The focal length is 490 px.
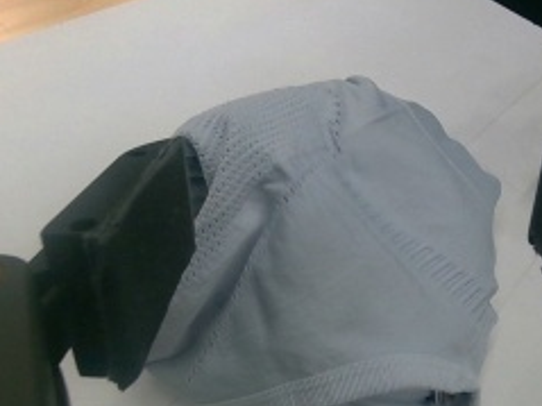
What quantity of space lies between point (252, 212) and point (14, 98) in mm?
244

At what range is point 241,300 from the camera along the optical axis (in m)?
0.202

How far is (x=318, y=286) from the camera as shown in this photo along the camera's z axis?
19.7 centimetres

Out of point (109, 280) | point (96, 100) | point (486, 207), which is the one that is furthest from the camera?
point (96, 100)

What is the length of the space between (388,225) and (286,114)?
67 mm

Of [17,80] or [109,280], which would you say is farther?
[17,80]

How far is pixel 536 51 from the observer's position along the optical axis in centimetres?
47.2

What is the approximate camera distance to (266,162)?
20.0 cm

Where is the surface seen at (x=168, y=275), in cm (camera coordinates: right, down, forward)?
(-2.0, 1.4, 9.9)

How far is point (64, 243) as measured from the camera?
0.250 ft

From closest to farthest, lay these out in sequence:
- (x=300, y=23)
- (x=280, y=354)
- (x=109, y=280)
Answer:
(x=109, y=280), (x=280, y=354), (x=300, y=23)

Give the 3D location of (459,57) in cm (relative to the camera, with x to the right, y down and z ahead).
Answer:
(17.9, -13.8, 45.2)

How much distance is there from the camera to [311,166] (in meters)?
0.206

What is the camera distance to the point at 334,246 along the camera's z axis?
20.0 centimetres

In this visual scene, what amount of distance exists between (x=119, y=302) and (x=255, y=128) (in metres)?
0.137

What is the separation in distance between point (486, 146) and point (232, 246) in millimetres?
269

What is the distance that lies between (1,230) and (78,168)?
57 mm

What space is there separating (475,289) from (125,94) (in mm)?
279

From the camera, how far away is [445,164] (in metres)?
0.255

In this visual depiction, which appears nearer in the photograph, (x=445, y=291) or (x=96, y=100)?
(x=445, y=291)

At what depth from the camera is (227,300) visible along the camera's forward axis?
0.205 metres

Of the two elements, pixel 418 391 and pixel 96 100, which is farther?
pixel 96 100

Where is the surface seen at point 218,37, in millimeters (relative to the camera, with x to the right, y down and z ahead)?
(-43, -141, 432)
